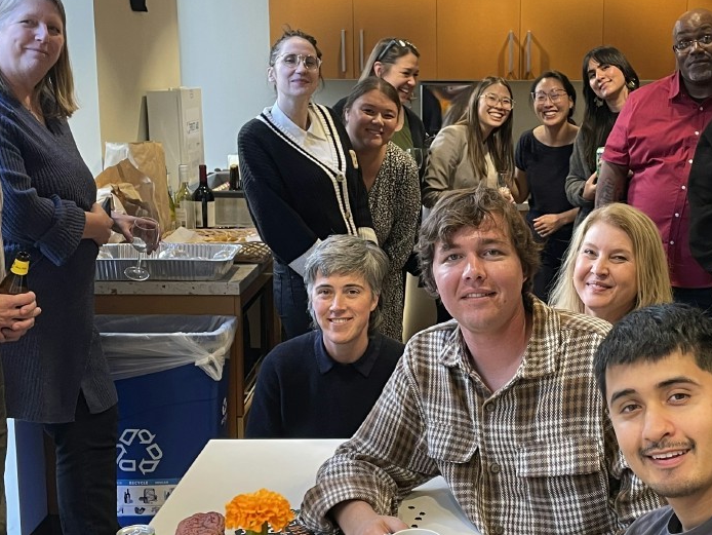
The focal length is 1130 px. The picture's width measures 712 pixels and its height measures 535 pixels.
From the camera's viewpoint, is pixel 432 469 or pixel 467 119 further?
pixel 467 119

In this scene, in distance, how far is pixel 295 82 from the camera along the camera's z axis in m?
3.46

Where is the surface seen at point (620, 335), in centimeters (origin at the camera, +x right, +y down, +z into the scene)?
(33, 9, 140)

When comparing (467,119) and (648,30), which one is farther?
(648,30)

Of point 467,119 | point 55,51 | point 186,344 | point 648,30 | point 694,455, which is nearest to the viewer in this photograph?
point 694,455

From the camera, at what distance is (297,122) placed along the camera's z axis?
11.5ft

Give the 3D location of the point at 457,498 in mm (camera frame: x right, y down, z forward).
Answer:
(175, 397, 1933)

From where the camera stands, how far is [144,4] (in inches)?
201

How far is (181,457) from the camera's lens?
3.60 m

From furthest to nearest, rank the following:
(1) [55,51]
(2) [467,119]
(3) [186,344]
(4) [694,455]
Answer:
(2) [467,119] → (3) [186,344] → (1) [55,51] → (4) [694,455]

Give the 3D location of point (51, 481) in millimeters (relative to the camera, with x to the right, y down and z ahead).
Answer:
(-958, 679, 3708)

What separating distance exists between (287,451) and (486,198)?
2.26 ft

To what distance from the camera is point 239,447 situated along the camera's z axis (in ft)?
7.63

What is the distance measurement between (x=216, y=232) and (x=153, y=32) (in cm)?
128

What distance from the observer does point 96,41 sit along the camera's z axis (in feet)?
14.7

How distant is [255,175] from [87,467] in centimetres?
96

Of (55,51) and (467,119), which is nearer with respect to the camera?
(55,51)

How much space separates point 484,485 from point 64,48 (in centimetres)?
177

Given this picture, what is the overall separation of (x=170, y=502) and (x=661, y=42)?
4980mm

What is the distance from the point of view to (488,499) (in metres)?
1.88

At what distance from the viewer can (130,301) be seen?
3.74 meters

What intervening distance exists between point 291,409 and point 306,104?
1268mm

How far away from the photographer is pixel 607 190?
12.3 feet
